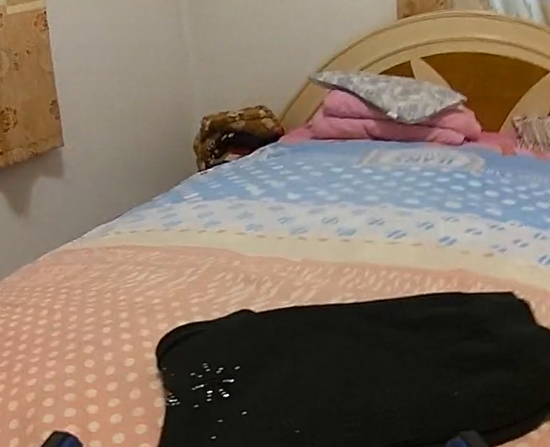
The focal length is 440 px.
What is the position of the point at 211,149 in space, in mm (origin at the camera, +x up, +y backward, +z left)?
(331, -1879, 275)

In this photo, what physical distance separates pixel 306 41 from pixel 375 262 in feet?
5.64

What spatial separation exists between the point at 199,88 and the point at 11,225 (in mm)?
1250

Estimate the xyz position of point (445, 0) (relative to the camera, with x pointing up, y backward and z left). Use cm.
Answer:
(102.9, -164.9, -74.5)

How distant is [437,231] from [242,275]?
28.7 centimetres

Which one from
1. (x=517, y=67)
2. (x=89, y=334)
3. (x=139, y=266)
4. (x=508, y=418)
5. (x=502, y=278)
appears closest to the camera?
(x=508, y=418)

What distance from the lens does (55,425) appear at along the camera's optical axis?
267mm

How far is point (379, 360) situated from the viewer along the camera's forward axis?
0.29 m

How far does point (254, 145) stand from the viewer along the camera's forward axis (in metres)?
1.81

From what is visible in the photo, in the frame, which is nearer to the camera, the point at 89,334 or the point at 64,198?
the point at 89,334

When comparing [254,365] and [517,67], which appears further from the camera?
[517,67]

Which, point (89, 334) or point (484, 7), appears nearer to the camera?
point (89, 334)

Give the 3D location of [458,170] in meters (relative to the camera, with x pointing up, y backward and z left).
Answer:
(0.141, -0.974, -0.435)

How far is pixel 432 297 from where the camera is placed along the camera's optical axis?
36.1 centimetres

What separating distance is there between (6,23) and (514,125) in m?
1.95

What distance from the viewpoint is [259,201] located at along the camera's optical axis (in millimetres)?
779

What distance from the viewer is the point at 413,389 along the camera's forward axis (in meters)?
0.26

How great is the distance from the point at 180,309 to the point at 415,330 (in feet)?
0.75

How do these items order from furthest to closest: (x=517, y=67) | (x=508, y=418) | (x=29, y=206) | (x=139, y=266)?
(x=517, y=67)
(x=29, y=206)
(x=139, y=266)
(x=508, y=418)

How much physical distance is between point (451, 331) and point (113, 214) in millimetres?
1664

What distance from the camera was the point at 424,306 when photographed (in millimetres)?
350

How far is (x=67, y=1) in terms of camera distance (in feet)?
4.68

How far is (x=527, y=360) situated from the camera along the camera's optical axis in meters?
0.29
